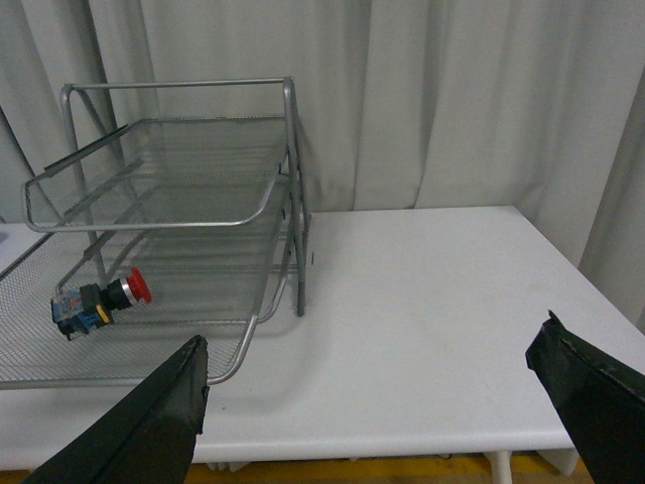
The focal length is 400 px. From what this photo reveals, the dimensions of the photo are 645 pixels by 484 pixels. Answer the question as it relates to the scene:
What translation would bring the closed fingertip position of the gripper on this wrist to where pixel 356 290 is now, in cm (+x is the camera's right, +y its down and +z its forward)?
(3.7, 3.7, 44.7)

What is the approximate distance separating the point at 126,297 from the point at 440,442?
1.037 feet

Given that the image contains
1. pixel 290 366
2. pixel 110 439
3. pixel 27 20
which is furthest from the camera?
pixel 27 20

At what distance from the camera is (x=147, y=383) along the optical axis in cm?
8.0

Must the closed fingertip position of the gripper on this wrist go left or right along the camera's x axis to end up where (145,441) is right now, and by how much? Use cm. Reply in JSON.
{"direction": "left", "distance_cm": 4.0}

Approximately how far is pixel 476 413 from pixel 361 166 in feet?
1.448

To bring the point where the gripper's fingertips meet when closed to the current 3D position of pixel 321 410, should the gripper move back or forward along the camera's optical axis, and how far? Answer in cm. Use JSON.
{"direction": "forward", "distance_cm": 28.6}

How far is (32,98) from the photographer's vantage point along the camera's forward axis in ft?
2.053

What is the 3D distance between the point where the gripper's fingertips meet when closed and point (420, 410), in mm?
326

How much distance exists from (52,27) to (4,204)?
35.6 centimetres

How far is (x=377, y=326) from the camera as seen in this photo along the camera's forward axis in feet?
1.596

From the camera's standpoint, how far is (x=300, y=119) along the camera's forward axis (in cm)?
65.0

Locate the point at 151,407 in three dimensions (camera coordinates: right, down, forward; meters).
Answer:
(-0.032, 0.030, 0.073)

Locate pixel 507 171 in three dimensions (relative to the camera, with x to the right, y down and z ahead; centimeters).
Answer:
(32.8, -13.3, 71.1)

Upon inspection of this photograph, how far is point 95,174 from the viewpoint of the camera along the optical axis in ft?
1.726

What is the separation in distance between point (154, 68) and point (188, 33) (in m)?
0.076

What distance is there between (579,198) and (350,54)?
44.6 centimetres

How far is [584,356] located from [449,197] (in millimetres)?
688

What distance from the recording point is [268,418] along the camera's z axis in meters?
0.380

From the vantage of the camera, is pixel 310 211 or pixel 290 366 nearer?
pixel 290 366

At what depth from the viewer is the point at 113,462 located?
0.063 meters

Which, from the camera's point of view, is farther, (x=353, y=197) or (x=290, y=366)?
(x=353, y=197)

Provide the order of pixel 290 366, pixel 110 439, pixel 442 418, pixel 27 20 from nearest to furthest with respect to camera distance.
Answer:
pixel 110 439 → pixel 442 418 → pixel 290 366 → pixel 27 20

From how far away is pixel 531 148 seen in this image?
0.688 metres

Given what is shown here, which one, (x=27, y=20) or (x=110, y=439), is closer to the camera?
(x=110, y=439)

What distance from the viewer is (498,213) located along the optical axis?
73.1cm

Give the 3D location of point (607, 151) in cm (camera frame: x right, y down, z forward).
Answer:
(44.7, -15.0, 62.5)
